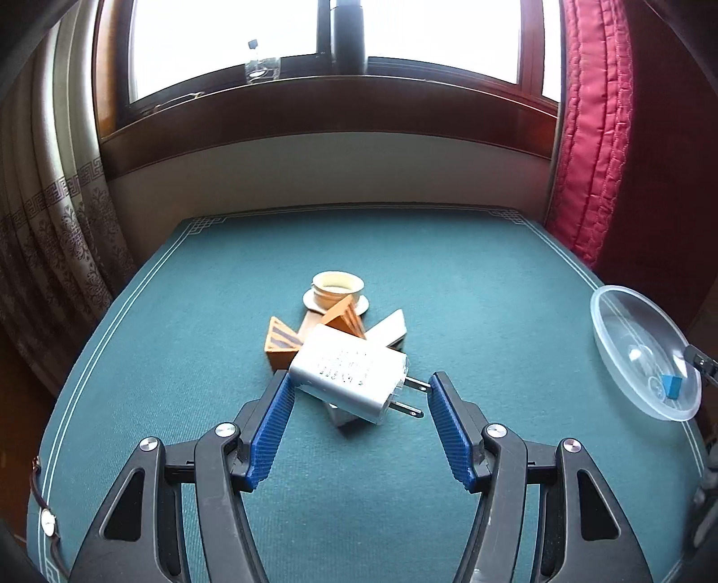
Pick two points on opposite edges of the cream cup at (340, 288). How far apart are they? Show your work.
True span ≈ 5.0 cm
Edge pixels: (313, 291), (363, 286)
Span in pixels = √((363 - 313)² + (291 - 286)²) = 50 px
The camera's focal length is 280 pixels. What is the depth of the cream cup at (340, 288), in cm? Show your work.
Depth = focal length · true span / span in pixels = 280 · 5.0 / 50 = 28.0 cm
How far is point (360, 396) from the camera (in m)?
0.101
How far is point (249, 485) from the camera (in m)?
0.062
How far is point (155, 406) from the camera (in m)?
0.185
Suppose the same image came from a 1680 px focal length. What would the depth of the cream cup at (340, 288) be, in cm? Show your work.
Depth = focal length · true span / span in pixels = 1680 · 5.0 / 50 = 168.0 cm
